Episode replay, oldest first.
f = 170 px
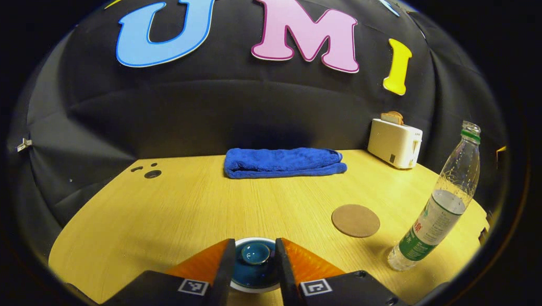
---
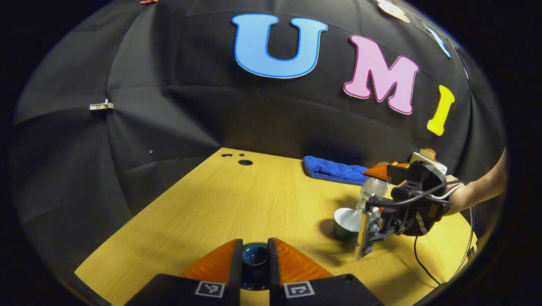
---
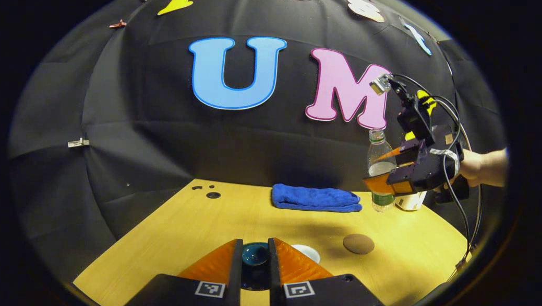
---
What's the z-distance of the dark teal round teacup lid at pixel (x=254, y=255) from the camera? 10.4 cm
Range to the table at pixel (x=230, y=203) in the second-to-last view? 36.1 cm
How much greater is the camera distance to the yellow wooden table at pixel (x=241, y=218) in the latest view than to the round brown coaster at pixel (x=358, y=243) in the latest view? 11.6 cm
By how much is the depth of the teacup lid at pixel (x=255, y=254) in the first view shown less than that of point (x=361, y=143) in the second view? 53.0 cm
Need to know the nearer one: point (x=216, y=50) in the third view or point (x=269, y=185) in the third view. Point (x=216, y=50) in the third view
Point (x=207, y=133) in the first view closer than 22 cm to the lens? No
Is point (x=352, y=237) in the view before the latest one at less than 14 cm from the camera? No
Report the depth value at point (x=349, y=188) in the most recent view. 71.3 cm
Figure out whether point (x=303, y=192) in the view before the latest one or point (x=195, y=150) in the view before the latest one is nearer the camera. Point (x=303, y=192) in the view before the latest one
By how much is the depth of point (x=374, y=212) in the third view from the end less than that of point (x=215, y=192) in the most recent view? 36.7 cm
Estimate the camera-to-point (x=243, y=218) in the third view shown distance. 47.9 cm
